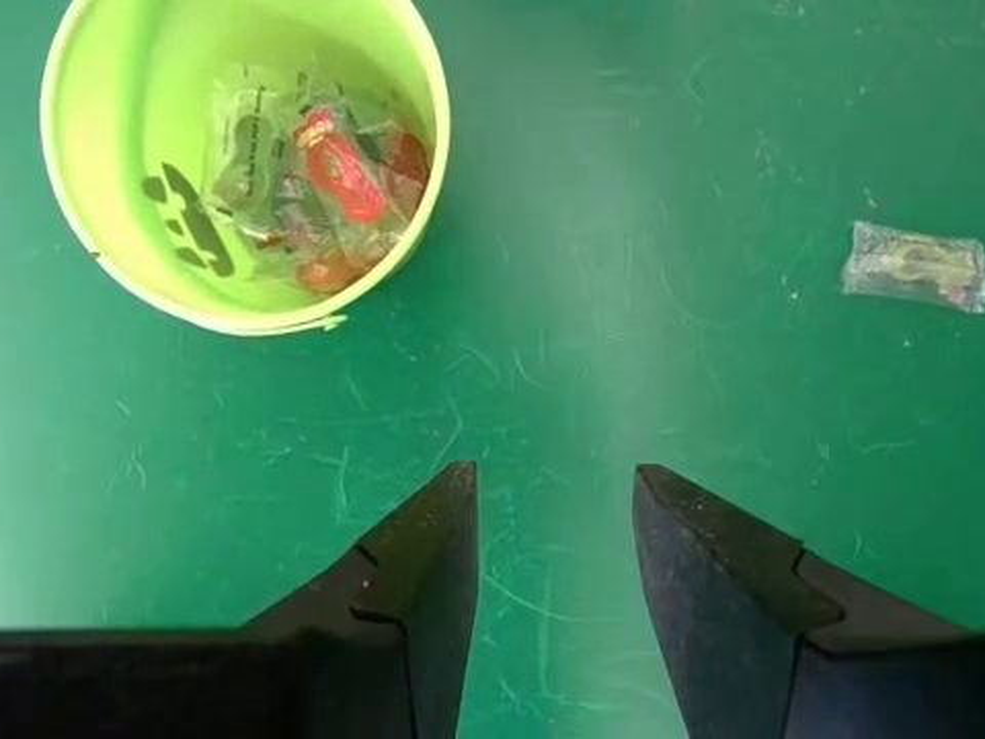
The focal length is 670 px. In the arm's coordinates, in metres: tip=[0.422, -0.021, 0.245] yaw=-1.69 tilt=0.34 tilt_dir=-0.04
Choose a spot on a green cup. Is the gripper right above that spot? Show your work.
Green cup: at (144, 52)
Going straight down, the gripper lands at: (532, 409)
Gap right in the picture: about -0.158 m
Gap up in the picture: about 0.148 m
Picture right, in the arm's axes = (cos(yaw), sin(yaw)) = (cos(-1.69), sin(-1.69)) = (-0.119, -0.993)
Picture up, in the arm's axes = (-sin(yaw), cos(yaw)) = (0.993, -0.119)
Move = gap right * picture right + gap up * picture up = -0.158 * (-0.119, -0.993) + 0.148 * (0.993, -0.119) = (0.166, 0.139) m
New position = tip + move = (0.422, -0.021) + (0.166, 0.139) = (0.588, 0.118) m
Distance to move = sqrt(0.166^2 + 0.139^2) = 0.217 m
Lined up (within 0.02 m)? 0.217 >= 0.02, so no
